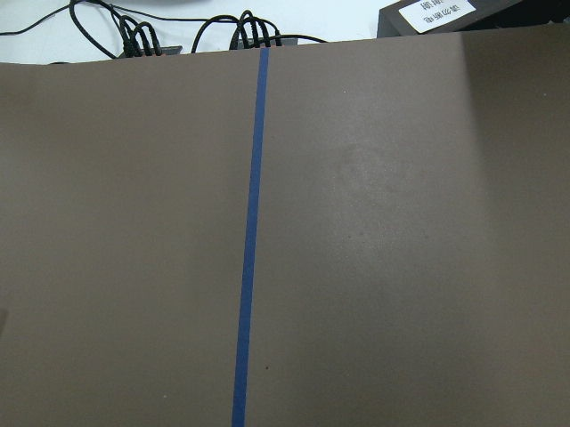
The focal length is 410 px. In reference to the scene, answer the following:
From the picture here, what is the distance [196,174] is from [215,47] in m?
0.296

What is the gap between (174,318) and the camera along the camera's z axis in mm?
356

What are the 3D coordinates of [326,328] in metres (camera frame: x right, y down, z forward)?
(0.034, 0.096, 0.338)

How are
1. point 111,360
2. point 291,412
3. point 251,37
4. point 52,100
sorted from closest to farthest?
point 291,412 < point 111,360 < point 52,100 < point 251,37

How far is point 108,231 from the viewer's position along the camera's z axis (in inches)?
15.70

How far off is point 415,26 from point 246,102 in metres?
0.238

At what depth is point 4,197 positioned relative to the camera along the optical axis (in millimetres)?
430

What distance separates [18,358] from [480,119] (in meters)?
0.479

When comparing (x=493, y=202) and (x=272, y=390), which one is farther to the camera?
(x=493, y=202)

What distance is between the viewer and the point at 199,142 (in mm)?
429

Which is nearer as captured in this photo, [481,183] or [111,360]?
[111,360]

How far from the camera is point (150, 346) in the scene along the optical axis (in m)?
0.348

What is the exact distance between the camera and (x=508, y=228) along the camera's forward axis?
35.5 cm

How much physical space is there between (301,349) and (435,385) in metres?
0.105

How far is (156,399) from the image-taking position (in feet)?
1.083

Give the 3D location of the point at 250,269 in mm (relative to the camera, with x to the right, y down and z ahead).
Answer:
(-31, 52, 366)

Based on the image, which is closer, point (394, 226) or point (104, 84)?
point (394, 226)

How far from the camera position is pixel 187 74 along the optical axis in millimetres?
471

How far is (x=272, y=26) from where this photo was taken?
1.820ft

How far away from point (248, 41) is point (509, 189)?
396mm

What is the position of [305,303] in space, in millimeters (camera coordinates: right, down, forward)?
(17, 78, 348)

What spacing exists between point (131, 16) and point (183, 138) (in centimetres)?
37.3

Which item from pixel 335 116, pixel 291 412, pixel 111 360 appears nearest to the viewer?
pixel 291 412
